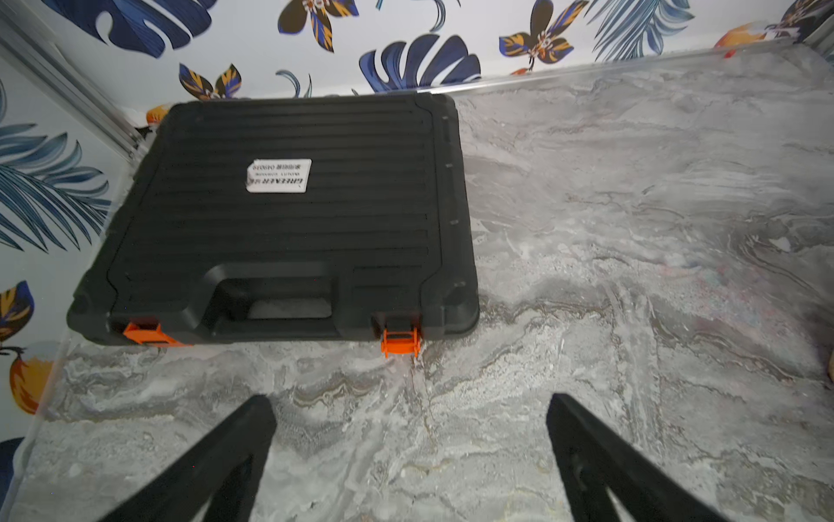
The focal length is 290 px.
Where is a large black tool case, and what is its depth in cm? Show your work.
Location: (291, 225)
Opposite edges: (112, 223), (468, 215)
Apparent size = sqrt((468 - 112)**2 + (223 - 215)**2) = 356 px
Actual size ~ 34.9 cm
Distance = focal length * actual size / apparent size = 290 * 34.9 / 356 = 28.4 cm
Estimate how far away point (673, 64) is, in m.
0.478
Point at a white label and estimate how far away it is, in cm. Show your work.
Location: (270, 175)
Opposite edges: (246, 175), (308, 175)
Apparent size = 308 - 246 = 62 px
Actual size ~ 6.6 cm
Distance = focal length * actual size / apparent size = 290 * 6.6 / 62 = 30.9 cm
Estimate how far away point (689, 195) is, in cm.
36.9
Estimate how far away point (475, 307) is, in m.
0.240
